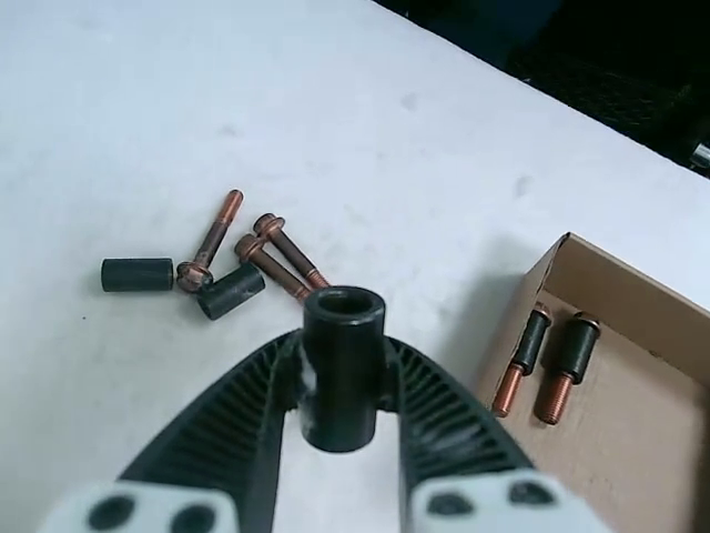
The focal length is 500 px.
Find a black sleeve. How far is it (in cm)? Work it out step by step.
Position in the image: (345, 324)
Opposite edges: (301, 369), (387, 369)
Apparent size = 387 - 301 = 86 px
True size: about 2.2 cm
Depth = focal length * true size / apparent size = 500 * 2.2 / 86 = 12.8 cm
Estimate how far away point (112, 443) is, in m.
0.238
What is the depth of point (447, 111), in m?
0.427
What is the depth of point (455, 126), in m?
0.420
